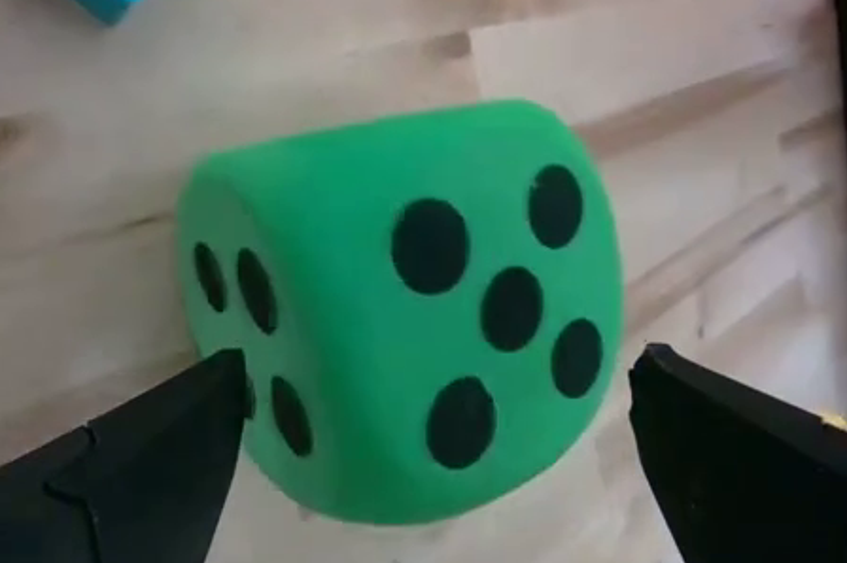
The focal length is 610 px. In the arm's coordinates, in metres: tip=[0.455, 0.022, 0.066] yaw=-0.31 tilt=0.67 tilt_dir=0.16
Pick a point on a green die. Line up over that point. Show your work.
Green die: at (397, 242)
Where the gripper would land: (436, 371)
Offset right in the picture ~ -0.010 m
Offset up in the picture ~ 0.023 m
Picture right, in the arm's axes = (cos(yaw), sin(yaw)) = (cos(-0.31), sin(-0.31)) = (0.952, -0.305)
Picture up, in the arm's axes = (-sin(yaw), cos(yaw)) = (0.305, 0.952)
Move = offset right * picture right + offset up * picture up = -0.010 * (0.952, -0.305) + 0.023 * (0.305, 0.952) = (-0.003, 0.025) m
Goal = tip + move = (0.455, 0.022) + (-0.003, 0.025) = (0.452, 0.047) m
Length of the move = sqrt((-0.003)**2 + 0.025**2) = 0.025 m
Already lined up (within 0.02 m)? 0.025 >= 0.02, so no
